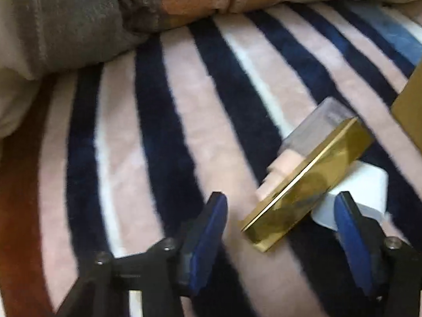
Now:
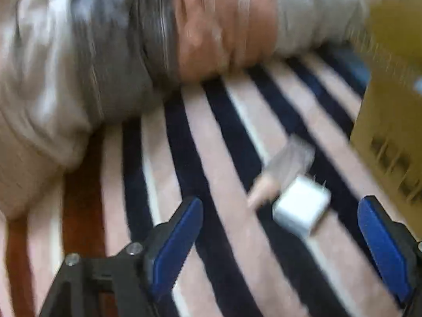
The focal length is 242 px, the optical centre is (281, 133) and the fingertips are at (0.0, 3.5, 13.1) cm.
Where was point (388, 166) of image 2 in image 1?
out of view
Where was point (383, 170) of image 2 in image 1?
out of view
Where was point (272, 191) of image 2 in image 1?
[295, 171]
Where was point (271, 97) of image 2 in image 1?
[283, 46]
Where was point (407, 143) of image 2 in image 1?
out of view
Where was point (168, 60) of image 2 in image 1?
out of view
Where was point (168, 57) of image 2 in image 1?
out of view
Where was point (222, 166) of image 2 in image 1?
[217, 133]
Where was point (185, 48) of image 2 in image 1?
out of view
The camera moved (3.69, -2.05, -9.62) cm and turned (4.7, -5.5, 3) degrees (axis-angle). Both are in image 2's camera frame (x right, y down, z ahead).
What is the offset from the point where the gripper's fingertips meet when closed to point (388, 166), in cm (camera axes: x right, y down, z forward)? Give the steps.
In image 1: out of view, so can't triangulate
Depth ≈ 23.6 cm
Right of the camera ≈ 11.3 cm
Down from the camera ≈ 3.6 cm
Offset = (right, down, depth) - fingertips = (11.3, 3.6, 23.6) - (0.0, 3.5, 13.1) = (11.3, 0.1, 10.5) cm
Between the fingers? no
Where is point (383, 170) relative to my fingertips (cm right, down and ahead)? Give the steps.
In image 1: out of view, so can't triangulate
Depth ≈ 24.7 cm
Right of the camera ≈ 11.2 cm
Down from the camera ≈ 4.1 cm
Offset = (right, down, depth) - fingertips = (11.2, 4.1, 24.7) - (0.0, 3.5, 13.1) = (11.2, 0.6, 11.6) cm
Between the fingers? no
